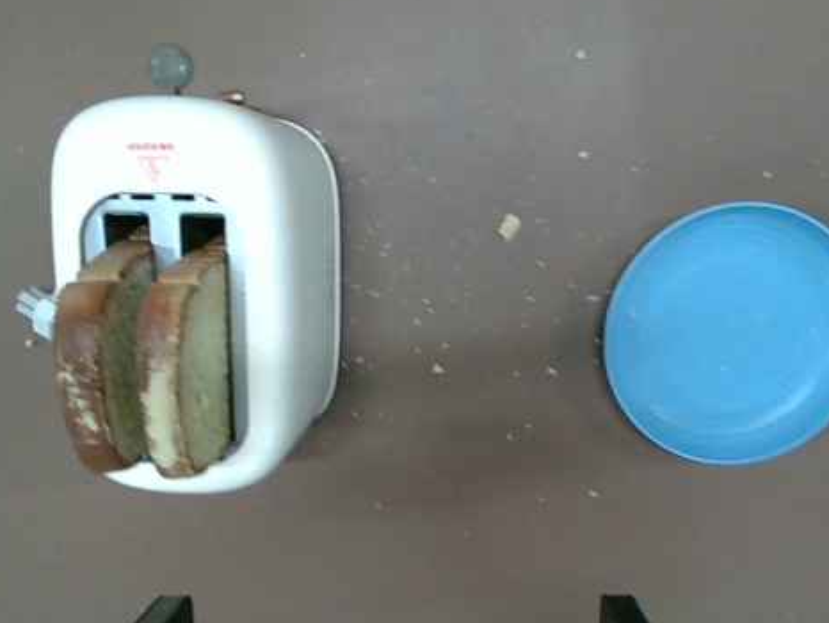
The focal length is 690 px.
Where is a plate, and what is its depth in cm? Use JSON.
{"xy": [739, 333], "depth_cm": 52.6}
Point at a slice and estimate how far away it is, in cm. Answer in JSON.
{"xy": [184, 324], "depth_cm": 31.2}
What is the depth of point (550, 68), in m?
0.493
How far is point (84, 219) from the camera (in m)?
0.364
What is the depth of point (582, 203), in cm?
51.3
